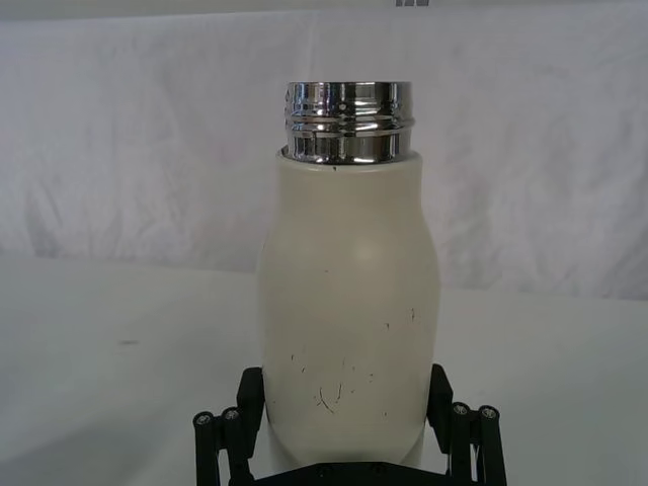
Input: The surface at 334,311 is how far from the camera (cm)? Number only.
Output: 11.9
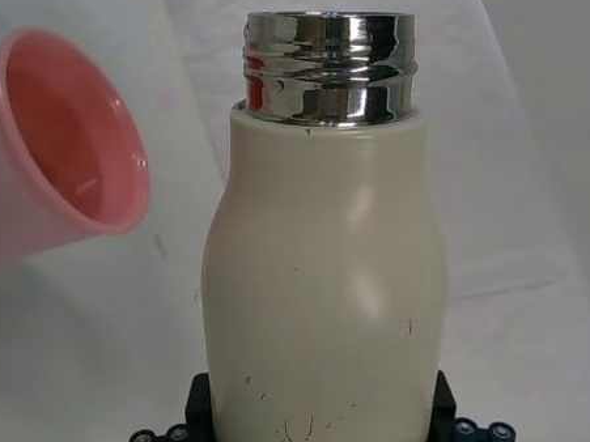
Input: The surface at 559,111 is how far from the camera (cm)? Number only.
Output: 69.2
